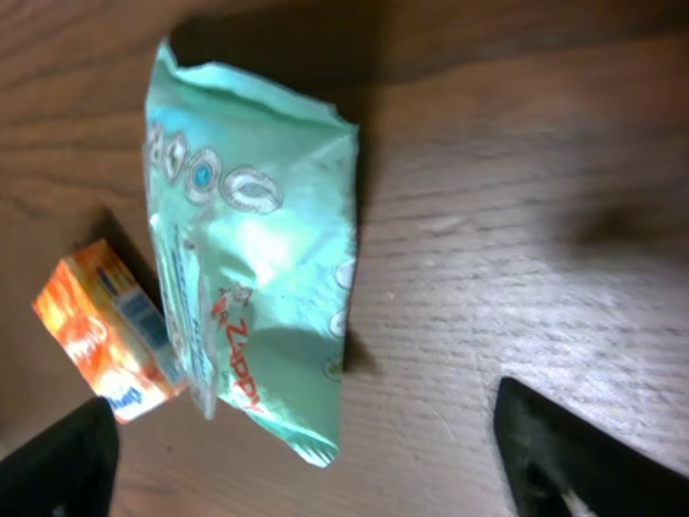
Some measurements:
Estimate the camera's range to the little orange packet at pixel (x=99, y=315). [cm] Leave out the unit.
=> 19.4
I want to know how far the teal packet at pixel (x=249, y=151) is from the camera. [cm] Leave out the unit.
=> 11.4
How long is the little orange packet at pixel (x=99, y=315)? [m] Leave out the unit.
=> 0.073
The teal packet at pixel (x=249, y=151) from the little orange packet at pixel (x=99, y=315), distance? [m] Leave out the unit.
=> 0.117
